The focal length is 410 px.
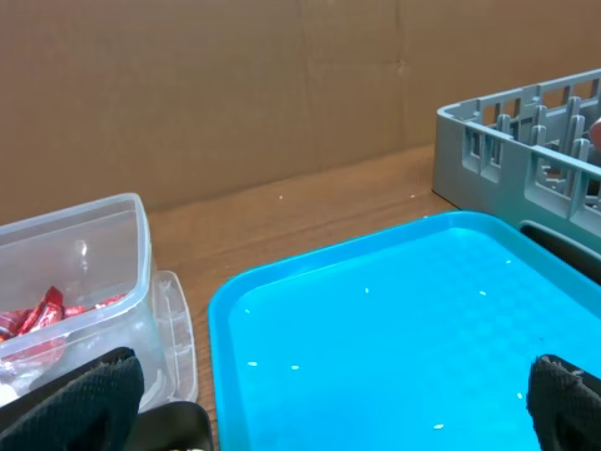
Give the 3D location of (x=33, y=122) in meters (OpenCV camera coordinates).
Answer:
(-0.322, -0.125, 0.521)

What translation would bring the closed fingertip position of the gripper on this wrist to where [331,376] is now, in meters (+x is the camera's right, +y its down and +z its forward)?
(0.015, 0.075, 0.196)

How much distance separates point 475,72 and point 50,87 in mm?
591

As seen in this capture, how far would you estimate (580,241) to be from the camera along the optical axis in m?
0.31

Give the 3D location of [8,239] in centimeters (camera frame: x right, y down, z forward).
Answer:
(-24.8, 1.2, 36.8)

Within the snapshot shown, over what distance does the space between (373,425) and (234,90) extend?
17.80 inches

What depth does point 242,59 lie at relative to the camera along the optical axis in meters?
0.54

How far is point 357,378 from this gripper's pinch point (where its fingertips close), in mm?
206

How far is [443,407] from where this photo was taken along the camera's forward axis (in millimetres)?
252

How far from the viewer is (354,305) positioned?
1.153ft

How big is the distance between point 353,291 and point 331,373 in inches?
3.65

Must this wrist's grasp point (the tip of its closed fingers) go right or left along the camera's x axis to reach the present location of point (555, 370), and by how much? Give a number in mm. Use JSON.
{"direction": "right", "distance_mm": 46}

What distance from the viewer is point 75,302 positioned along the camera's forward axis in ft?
1.35

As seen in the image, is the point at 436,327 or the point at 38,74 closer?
the point at 436,327

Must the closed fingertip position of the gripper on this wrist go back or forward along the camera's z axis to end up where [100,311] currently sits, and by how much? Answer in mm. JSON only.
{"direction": "forward", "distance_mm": 144}

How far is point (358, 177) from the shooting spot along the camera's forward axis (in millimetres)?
591

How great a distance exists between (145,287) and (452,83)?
564mm

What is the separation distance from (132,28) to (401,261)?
41.4 centimetres

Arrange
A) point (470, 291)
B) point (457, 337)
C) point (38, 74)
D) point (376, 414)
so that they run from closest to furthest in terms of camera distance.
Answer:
point (376, 414)
point (457, 337)
point (470, 291)
point (38, 74)

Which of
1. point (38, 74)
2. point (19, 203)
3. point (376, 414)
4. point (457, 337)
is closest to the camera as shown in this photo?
point (376, 414)

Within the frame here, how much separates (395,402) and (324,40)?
47.0 centimetres

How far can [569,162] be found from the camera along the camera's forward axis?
30.7 cm

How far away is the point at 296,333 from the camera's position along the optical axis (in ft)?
1.10

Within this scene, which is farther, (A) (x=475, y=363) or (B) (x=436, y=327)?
(B) (x=436, y=327)

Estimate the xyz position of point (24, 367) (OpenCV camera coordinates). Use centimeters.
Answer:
(-15.0, 7.8, 23.5)

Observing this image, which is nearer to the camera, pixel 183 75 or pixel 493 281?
pixel 493 281

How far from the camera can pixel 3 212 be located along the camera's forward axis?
1.841 feet
